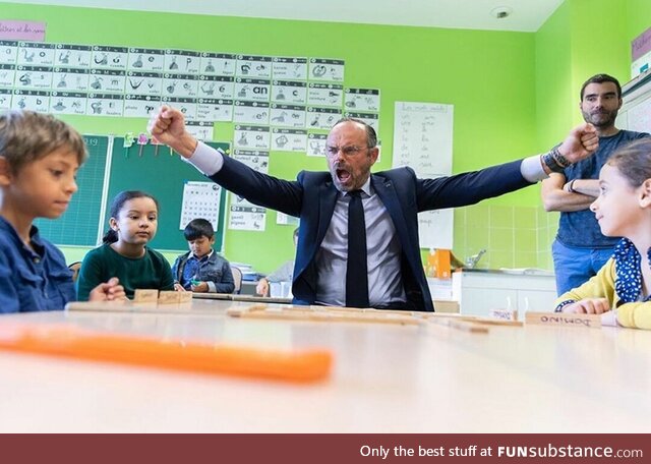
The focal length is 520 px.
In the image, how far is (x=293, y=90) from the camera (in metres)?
4.20

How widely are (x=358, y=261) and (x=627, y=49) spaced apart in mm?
3115

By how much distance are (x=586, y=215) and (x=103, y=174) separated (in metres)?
3.44

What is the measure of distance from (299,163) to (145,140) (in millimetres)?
1219

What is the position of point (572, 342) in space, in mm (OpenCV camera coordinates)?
(305, 136, 640)

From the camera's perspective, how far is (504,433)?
21 cm

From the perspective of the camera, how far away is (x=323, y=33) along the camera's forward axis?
4.27 meters

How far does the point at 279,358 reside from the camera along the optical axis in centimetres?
30

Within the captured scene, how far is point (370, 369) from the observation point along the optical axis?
0.34 meters

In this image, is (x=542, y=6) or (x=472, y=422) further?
(x=542, y=6)

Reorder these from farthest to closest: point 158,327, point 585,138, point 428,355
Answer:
point 585,138 > point 158,327 > point 428,355

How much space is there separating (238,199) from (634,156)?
3109 millimetres

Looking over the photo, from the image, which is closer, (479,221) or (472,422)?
(472,422)

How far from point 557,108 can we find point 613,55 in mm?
487

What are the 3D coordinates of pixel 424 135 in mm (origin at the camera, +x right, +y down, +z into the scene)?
(795, -770, 4152)

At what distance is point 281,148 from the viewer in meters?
4.14

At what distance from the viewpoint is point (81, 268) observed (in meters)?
1.79

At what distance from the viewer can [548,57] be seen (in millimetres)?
4027

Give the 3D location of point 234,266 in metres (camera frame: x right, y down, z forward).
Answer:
(-0.65, 0.24, 3.72)

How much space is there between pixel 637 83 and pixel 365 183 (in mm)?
2006

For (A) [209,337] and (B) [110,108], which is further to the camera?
(B) [110,108]

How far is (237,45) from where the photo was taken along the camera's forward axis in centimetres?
423

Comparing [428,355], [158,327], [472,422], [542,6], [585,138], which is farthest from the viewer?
[542,6]
